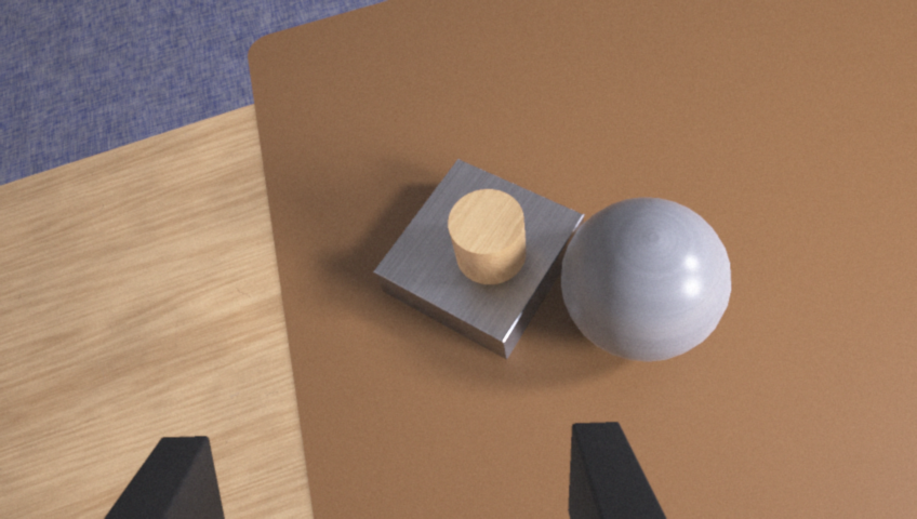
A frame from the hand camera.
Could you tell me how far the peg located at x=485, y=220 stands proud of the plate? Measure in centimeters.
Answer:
2.8
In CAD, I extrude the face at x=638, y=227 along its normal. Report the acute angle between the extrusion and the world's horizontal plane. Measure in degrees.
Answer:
79
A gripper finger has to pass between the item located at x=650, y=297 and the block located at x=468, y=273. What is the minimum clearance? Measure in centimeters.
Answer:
0.7
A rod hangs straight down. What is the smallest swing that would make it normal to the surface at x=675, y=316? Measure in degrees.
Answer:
51
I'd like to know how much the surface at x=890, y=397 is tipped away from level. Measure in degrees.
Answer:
0
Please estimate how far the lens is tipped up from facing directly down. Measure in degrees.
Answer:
30
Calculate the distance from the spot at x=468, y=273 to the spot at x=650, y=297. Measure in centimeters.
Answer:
8.3
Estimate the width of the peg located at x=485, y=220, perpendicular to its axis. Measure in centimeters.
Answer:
3.2
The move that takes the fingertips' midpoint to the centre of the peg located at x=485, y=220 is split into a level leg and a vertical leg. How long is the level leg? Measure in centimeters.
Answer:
12.8
